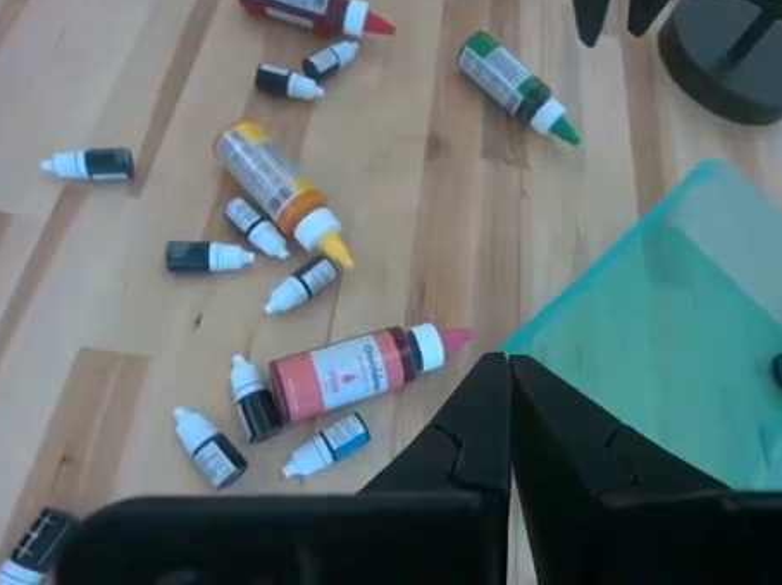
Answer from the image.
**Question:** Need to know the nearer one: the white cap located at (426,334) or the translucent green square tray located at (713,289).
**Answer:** The white cap, I think.

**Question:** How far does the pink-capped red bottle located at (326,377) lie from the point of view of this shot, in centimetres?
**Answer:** That's 30 centimetres.

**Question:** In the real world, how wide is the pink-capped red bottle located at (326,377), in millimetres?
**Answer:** About 33 millimetres.

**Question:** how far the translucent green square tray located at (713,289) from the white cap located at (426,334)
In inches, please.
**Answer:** roughly 10 inches

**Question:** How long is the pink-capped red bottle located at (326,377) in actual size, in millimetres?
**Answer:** Looks like 120 millimetres.

